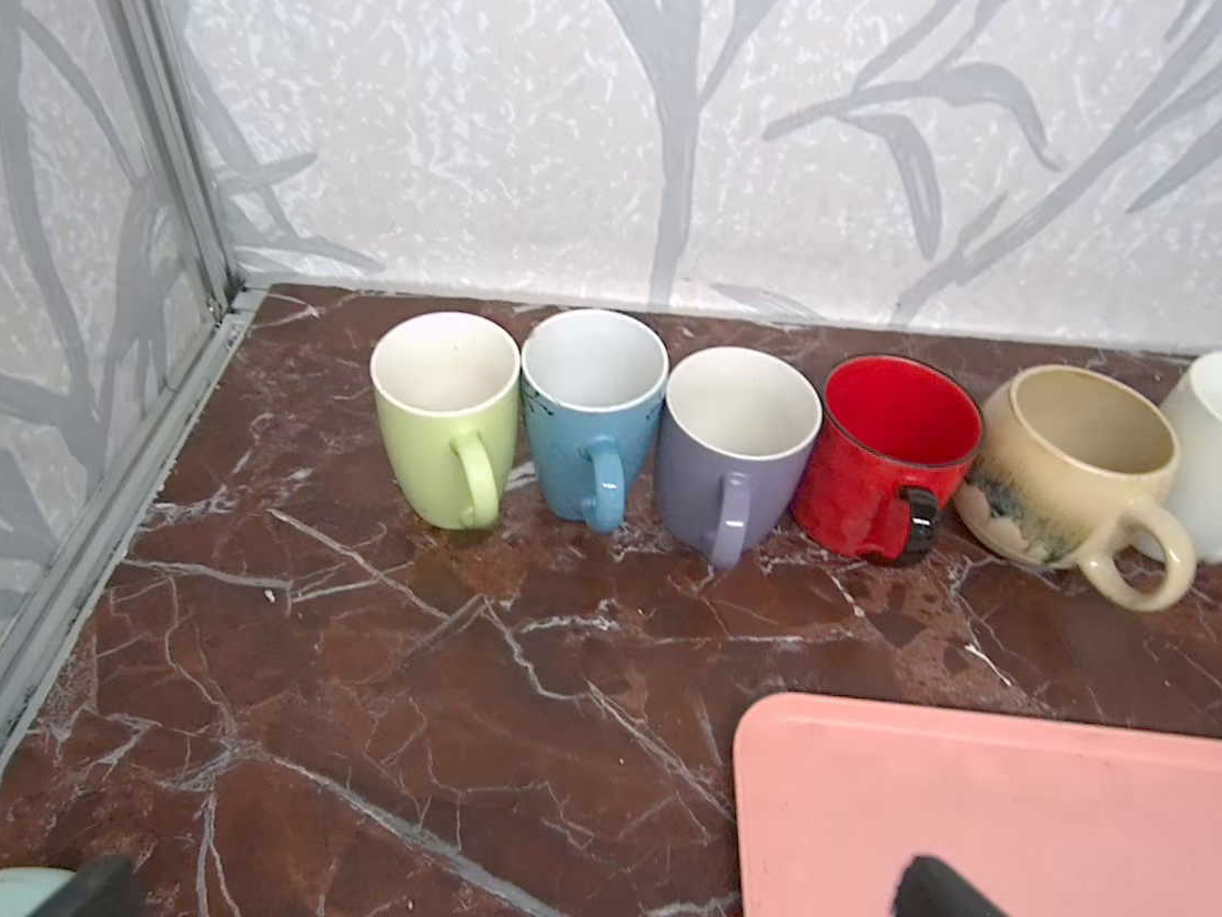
Q1. Teleop here, how wide is the green mug at (444,368) so I can set the jaws?
a. 2.5 centimetres b. 12.6 centimetres c. 4.3 centimetres d. 7.4 centimetres
A1. d

Q2. how far apart the beige mug at (1066,489) and the green mug at (444,368)
a. 62.9 centimetres b. 34.6 centimetres c. 19.0 centimetres
A2. b

